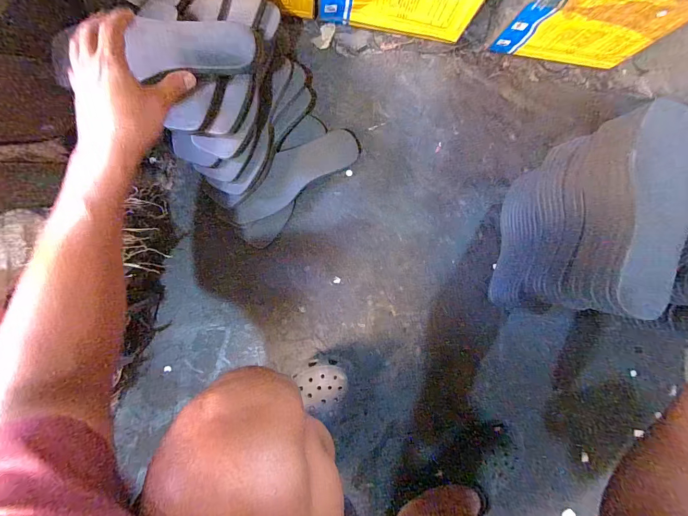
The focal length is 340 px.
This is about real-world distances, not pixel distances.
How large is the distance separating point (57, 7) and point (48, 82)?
98mm

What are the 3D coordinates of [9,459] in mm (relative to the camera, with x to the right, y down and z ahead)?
(-209, 126, 211)

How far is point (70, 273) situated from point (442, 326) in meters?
0.546

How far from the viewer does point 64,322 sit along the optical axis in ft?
0.932

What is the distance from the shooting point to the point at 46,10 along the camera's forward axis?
17.49 inches

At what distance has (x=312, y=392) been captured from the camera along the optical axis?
56.2 centimetres

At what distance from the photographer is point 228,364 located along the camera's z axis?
593 millimetres

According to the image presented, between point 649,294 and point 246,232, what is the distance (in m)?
0.565

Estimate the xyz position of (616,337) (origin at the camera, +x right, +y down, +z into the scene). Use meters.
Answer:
(0.352, 0.103, 0.438)

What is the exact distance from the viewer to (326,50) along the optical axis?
61.0cm

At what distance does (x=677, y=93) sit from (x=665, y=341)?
0.637 meters

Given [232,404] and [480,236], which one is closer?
[232,404]

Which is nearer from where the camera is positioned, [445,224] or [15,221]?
[15,221]

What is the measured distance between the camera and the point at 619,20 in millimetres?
531

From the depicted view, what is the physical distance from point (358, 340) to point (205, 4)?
0.582 metres

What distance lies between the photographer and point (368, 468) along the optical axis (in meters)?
0.603

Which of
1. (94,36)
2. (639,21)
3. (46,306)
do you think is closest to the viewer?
(46,306)

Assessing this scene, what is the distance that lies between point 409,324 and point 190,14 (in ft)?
1.967

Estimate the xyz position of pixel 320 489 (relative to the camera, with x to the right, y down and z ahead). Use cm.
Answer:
(-1.7, 16.9, 24.7)

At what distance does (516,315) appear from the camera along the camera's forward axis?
594 millimetres

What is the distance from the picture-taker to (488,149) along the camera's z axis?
2.125 ft

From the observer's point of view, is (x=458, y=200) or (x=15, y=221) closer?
(x=15, y=221)

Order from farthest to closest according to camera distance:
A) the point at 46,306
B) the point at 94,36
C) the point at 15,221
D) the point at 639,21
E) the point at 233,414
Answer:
the point at 639,21 > the point at 15,221 > the point at 94,36 > the point at 46,306 > the point at 233,414
